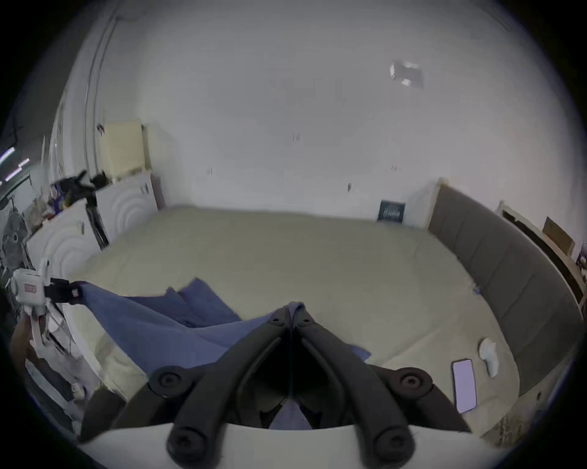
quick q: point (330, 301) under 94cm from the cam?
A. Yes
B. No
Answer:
A
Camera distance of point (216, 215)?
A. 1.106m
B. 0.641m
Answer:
A
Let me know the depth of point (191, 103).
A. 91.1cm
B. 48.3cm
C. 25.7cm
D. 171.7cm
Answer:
A
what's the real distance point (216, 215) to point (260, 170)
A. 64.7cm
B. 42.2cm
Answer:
B
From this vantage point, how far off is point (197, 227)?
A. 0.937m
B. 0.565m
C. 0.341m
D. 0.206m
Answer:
A
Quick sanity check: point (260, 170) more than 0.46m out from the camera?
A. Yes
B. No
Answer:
A
